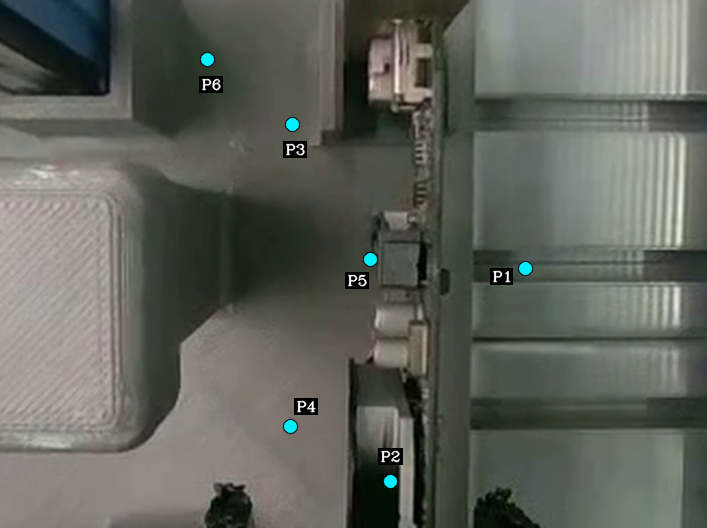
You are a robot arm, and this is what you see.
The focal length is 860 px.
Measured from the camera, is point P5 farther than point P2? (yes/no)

Yes

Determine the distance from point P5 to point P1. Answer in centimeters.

4 cm

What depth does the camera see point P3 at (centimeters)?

22 cm

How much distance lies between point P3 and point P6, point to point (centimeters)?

3 cm

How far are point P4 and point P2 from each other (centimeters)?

8 cm

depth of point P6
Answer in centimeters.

22 cm

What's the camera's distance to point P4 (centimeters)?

22 cm

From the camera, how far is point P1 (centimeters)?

23 cm

